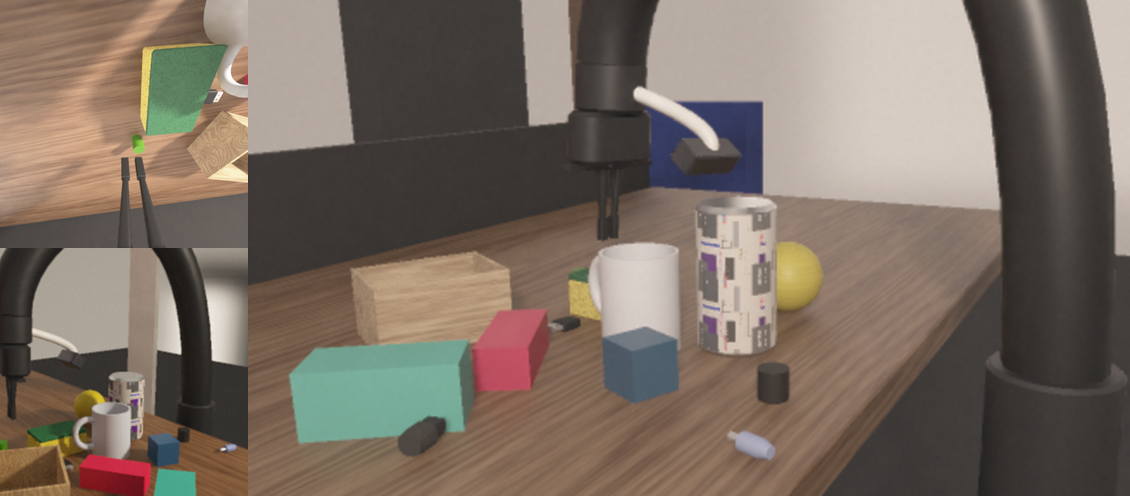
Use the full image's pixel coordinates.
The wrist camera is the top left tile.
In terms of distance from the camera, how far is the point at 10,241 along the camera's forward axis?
41.0 centimetres

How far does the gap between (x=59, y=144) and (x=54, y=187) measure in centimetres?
16.5

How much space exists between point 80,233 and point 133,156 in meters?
0.406

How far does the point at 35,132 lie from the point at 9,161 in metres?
0.105

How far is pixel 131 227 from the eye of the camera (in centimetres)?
38.7

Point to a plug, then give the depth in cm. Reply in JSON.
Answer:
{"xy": [213, 96], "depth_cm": 14.5}

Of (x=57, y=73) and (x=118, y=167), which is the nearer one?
(x=57, y=73)

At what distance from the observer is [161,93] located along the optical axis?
103 millimetres

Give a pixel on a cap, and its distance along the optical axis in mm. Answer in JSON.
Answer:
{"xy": [138, 143], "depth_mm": 170}

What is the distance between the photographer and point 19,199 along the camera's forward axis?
0.999 ft

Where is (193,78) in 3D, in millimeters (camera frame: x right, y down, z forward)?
(60, -39, 96)

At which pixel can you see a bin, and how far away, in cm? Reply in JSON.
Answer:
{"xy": [223, 148], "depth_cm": 15.8}

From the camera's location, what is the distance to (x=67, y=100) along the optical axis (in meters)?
0.143

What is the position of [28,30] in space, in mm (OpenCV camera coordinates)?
(-87, -85, 101)

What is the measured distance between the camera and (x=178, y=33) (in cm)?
10.9

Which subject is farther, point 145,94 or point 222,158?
point 222,158

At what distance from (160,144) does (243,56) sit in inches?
6.15

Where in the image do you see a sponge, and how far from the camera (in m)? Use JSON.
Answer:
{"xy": [176, 85], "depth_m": 0.099}

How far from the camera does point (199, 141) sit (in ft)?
0.649

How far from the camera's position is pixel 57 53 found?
113 mm

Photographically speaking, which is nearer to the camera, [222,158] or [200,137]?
[222,158]
